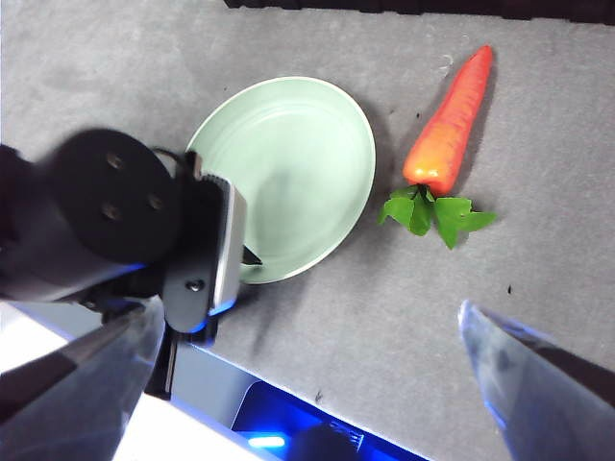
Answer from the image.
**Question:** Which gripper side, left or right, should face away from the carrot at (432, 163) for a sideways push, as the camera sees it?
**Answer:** left

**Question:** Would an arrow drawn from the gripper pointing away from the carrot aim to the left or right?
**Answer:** left

